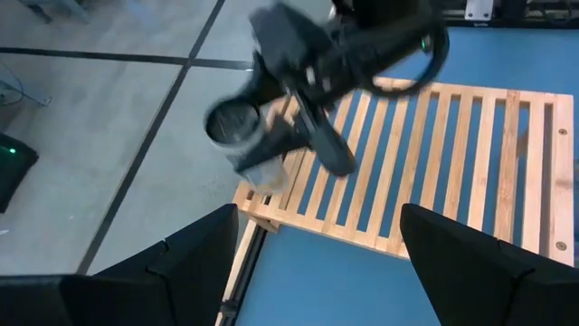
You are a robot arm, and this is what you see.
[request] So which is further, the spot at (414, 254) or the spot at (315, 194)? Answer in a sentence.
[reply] Between the spot at (414, 254) and the spot at (315, 194), the more distant from the lens is the spot at (315, 194).
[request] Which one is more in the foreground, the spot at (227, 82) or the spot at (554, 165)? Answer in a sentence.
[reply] Between the spot at (227, 82) and the spot at (554, 165), the one more in the foreground is the spot at (554, 165).
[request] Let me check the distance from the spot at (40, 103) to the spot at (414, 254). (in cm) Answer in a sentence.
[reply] The distance of the spot at (40, 103) from the spot at (414, 254) is about 285.7 centimetres.
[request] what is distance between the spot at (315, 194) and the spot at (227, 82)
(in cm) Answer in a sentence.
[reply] Between the spot at (315, 194) and the spot at (227, 82), the distance is 151.2 centimetres.
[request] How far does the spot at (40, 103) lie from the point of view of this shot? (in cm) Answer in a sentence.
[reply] The z-distance from the camera to the spot at (40, 103) is 215.4 centimetres.
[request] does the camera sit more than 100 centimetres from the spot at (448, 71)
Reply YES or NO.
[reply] NO
